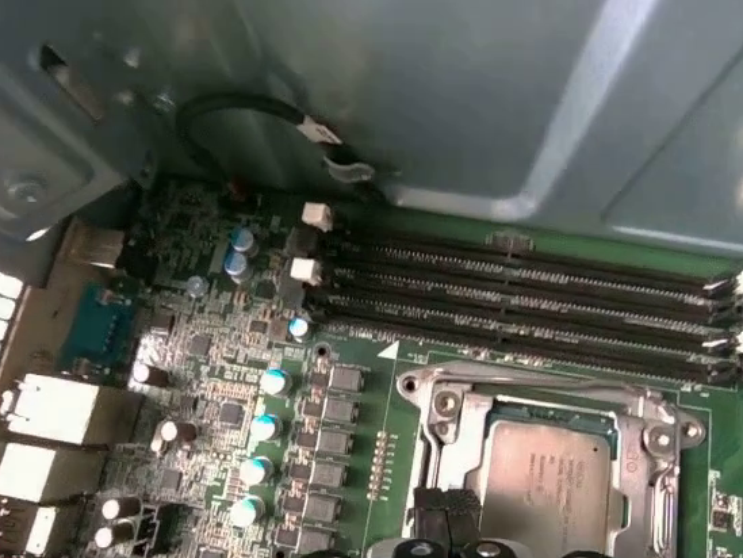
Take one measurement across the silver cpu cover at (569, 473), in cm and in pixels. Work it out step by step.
Real size ≈ 8.3 cm
Opposite edges: (415, 454), (677, 487)
Size in the image = √((677 - 415)² + (487 - 454)²) = 264 px
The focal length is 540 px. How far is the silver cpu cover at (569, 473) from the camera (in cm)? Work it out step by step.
Distance from the camera = focal length · real size / size in the image = 540 · 8.3 / 264 = 17.0 cm
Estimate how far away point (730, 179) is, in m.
0.148
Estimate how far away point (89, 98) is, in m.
0.130
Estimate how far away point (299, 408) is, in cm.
18.2
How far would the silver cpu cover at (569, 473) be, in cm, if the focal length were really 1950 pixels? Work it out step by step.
Distance from the camera = focal length · real size / size in the image = 1950 · 8.3 / 264 = 61.3 cm
